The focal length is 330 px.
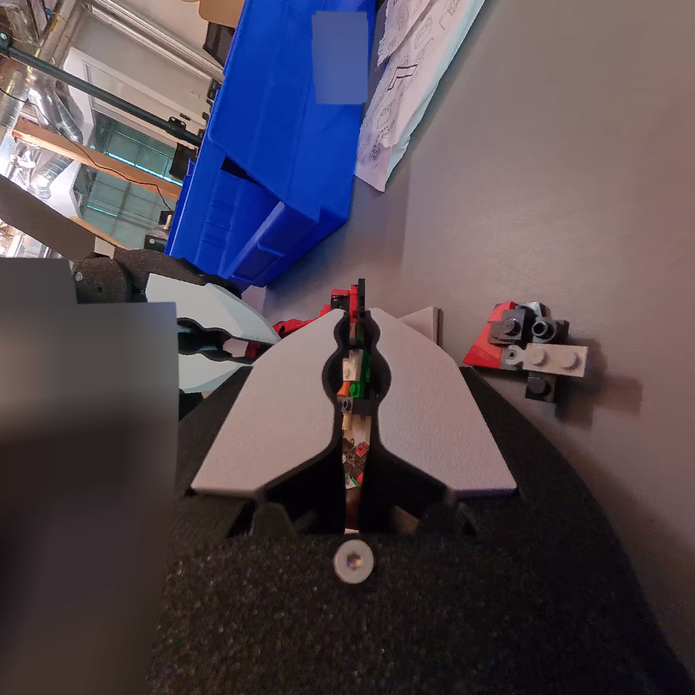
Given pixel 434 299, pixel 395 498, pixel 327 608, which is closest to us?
pixel 327 608

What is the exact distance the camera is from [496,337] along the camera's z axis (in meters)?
0.106

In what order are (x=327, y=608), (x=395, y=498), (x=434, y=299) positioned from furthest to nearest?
(x=434, y=299)
(x=395, y=498)
(x=327, y=608)

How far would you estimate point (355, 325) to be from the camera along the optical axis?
0.147 metres

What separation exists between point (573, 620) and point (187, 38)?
21.330ft

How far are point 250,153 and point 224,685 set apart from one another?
224mm

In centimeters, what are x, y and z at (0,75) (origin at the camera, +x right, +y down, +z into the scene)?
(-382.7, -302.7, 369.1)

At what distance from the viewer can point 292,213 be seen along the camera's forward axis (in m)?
0.216

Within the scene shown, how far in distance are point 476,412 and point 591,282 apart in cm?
5.8

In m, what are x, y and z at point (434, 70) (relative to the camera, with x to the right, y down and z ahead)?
(0.049, -0.154, 0.174)

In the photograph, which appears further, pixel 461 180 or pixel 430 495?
pixel 461 180

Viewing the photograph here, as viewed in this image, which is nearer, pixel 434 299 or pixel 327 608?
pixel 327 608

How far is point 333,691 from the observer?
0.133 feet

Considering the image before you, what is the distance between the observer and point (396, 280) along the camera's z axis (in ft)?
0.587

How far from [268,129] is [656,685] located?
26.0 cm

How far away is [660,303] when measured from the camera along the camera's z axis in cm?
8.1

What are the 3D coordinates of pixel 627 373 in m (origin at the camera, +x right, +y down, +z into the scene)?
(0.074, 0.007, 0.084)

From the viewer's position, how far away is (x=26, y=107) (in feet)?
13.632

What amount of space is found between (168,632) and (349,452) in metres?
0.136

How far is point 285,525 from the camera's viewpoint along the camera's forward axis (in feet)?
0.194

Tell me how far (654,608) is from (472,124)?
0.186 metres

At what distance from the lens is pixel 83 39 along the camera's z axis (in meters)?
4.192
